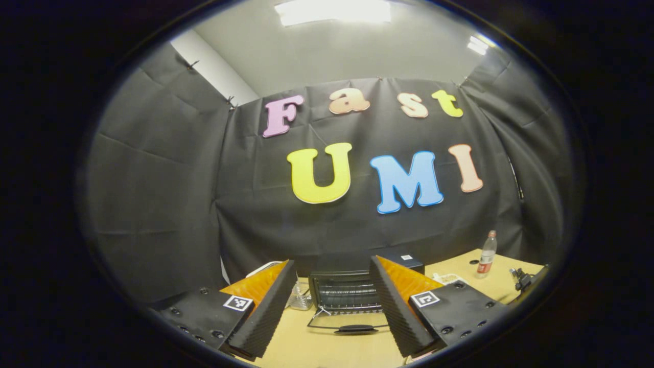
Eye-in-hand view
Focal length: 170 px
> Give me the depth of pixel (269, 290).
The camera is 8.5 cm from pixel (269, 290).
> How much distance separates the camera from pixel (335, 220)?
Approximately 76.2 cm.
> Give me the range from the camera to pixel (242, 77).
It's roughly 187.9 cm from the lens.
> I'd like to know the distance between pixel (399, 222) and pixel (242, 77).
About 314.6 cm.
